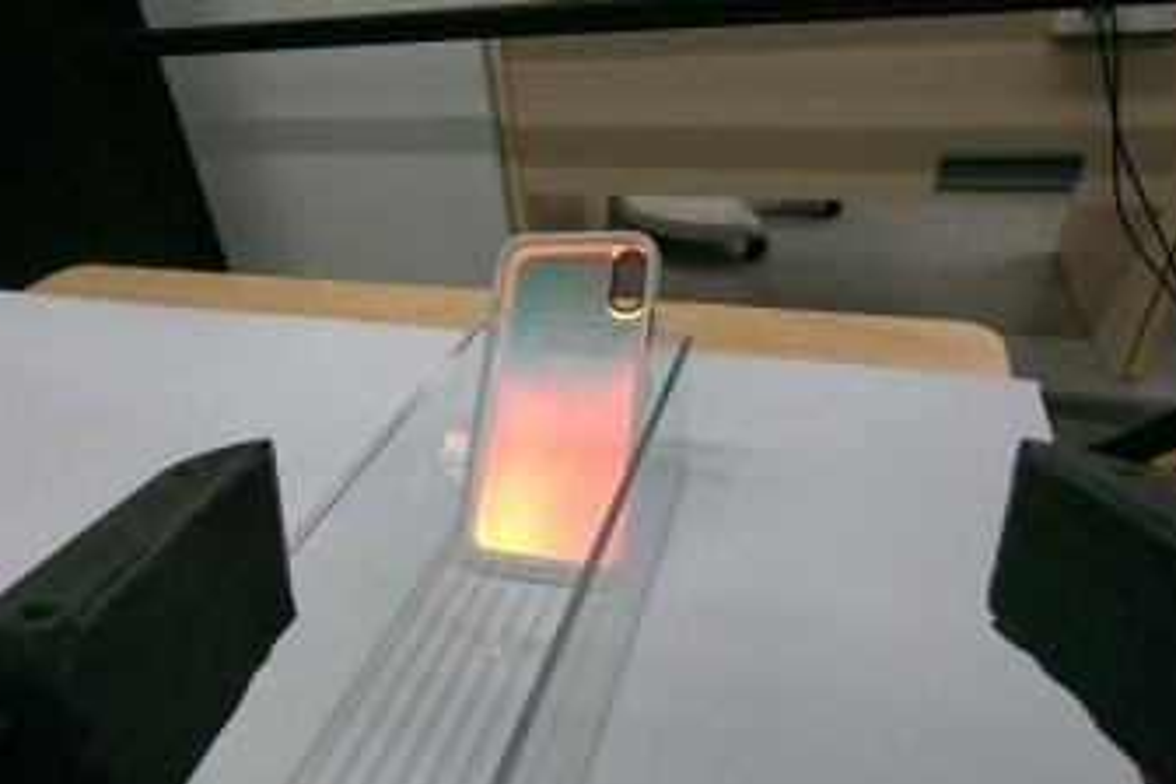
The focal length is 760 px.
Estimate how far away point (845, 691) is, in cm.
25.6
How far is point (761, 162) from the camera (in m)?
1.382
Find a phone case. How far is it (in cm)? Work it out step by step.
Position in the image: (572, 316)
Opposite edges: (540, 560), (582, 234)
Size in pixels = sqrt((582 - 540)**2 + (560 - 234)**2) = 329 px
Physical size ~ 14.3 cm
Depth = focal length * physical size / size in pixels = 760 * 14.3 / 329 = 33.0 cm
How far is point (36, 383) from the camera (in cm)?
49.7
